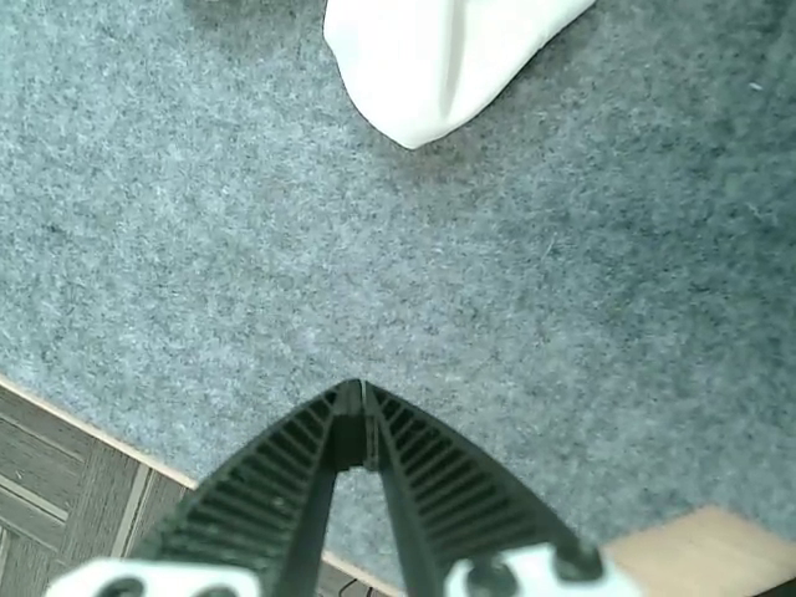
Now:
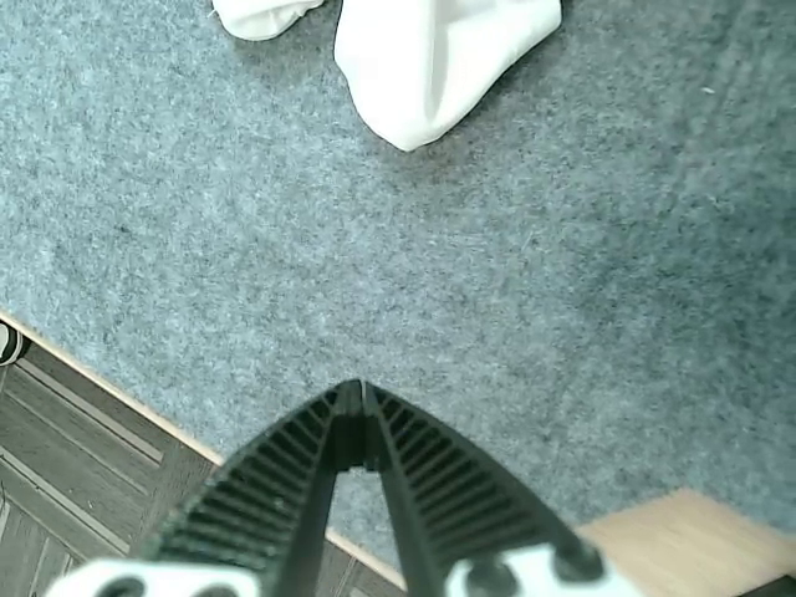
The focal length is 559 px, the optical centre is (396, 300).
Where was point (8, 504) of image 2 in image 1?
out of view
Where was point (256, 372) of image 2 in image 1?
[235, 392]
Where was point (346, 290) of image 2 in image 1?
[338, 302]
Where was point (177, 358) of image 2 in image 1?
[136, 378]
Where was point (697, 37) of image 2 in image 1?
[746, 24]
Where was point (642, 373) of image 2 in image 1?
[669, 392]
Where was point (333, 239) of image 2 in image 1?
[321, 244]
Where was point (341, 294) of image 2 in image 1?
[332, 306]
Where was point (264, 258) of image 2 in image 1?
[237, 265]
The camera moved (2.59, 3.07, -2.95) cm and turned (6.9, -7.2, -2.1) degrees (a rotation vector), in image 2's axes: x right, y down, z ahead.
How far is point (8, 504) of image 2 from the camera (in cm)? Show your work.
In image 1: out of view, so can't triangulate
Depth ≈ 134.7 cm
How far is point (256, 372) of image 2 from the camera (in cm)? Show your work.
In image 1: (235, 392)
Lens distortion: small
Corrected for the turn = (235, 392) rotated by (-6.9, 7.2, 2.1) degrees = (301, 455)
Shift in y = 455 − 372 = 83 px
Pixels from centre = 455 − 300 = 155 px
Depth = (focal length × move down − pixels from centre × move ahead) / shift = (559 × 3.07 − 155 × (-2.95)) / 83 = (1716.13 − (-457.25)) / 83 = 2173.38 / 83 = 26.2 cm
